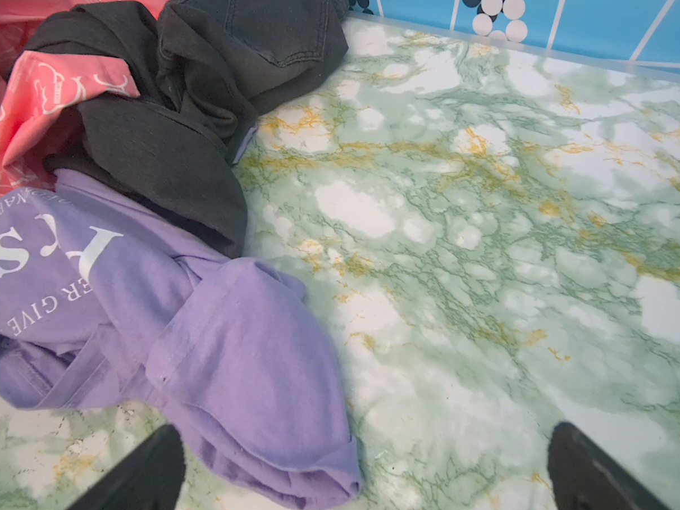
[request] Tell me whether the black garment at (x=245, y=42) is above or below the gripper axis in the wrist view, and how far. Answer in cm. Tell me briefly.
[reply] I'd say 7.2 cm up.
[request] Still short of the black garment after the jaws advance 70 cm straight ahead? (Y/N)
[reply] N
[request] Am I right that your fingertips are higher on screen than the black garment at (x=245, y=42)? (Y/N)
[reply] N.
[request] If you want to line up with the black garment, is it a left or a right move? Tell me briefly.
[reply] The answer is left.
